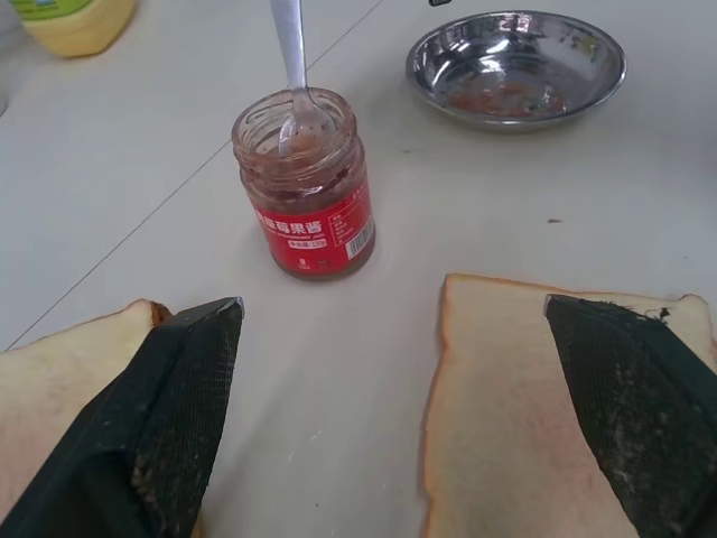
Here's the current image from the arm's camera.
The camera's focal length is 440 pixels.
What is the depth value of the point at (337, 36)?
40.7 centimetres
What's the camera's distance to the point at (286, 331)?
22.1 centimetres
How far does the round steel dish @ (515, 68) lie from the point of view of this shot?
32.0 centimetres
The point at (392, 151) closer than the point at (252, 504)? Return a boolean.
false
